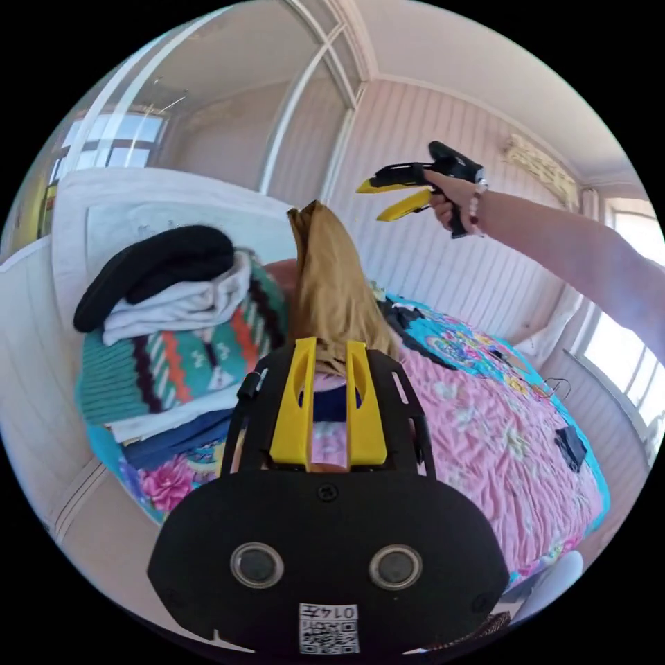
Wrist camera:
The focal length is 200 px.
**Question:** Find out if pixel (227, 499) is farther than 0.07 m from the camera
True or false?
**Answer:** false

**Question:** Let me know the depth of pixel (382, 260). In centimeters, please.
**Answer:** Around 177.5 cm.

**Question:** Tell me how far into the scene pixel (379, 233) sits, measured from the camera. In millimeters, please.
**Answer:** About 1655 mm.

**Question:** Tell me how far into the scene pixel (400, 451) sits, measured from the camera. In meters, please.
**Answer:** Roughly 0.062 m from the viewpoint.

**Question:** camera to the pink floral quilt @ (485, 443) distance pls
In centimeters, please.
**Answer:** Roughly 44.5 cm.

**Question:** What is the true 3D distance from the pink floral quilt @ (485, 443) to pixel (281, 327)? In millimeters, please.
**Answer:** I get 667 mm.

